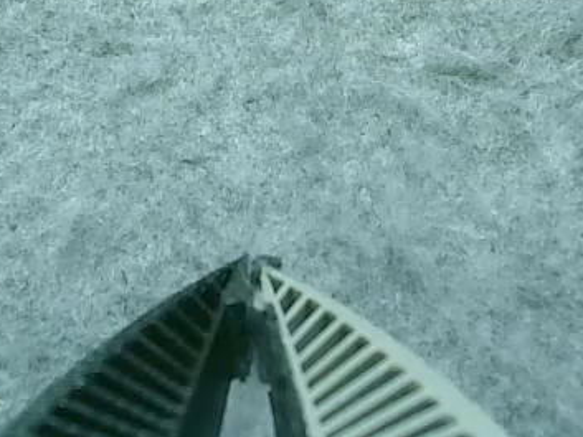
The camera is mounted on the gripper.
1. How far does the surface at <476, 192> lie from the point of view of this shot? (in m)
Roughly 0.175 m.
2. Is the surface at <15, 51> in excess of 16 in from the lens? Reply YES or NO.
NO.
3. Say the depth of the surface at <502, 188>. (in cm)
I'd say 17.5 cm.
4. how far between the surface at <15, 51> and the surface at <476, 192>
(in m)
Looks like 0.127 m.
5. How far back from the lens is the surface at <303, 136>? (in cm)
That's 18.3 cm.
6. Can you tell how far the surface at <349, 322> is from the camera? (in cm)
Looks like 11.0 cm.
